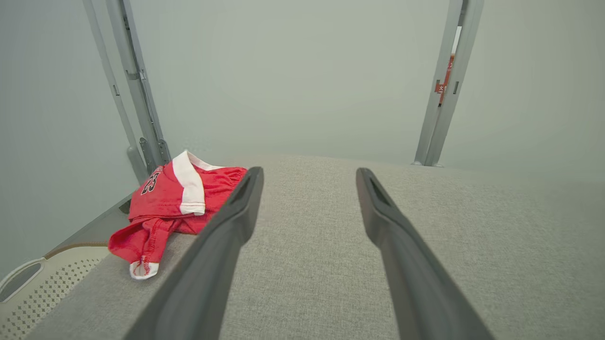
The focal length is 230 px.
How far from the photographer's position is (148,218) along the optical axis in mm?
289

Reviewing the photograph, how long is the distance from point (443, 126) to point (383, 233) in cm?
74.8

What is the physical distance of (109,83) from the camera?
28.93 inches

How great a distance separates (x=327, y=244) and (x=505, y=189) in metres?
0.338

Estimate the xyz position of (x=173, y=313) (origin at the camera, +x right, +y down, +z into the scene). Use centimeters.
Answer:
(-2.9, 3.4, 5.1)

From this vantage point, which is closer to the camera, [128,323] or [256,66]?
[128,323]

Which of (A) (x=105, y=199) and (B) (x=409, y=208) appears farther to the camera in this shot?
(A) (x=105, y=199)

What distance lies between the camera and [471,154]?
2.345ft

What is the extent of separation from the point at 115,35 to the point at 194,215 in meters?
0.812

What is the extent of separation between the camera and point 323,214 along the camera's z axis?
324 millimetres

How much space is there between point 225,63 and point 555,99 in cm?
96.5

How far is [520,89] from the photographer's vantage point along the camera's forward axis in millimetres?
609

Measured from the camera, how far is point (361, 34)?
2.084 feet

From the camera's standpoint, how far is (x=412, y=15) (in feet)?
1.941

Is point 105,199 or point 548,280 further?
point 105,199

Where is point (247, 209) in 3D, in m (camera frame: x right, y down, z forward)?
(-0.019, 0.017, 0.082)

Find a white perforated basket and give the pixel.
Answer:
(28,293)

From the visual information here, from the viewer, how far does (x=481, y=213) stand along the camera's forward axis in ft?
1.054
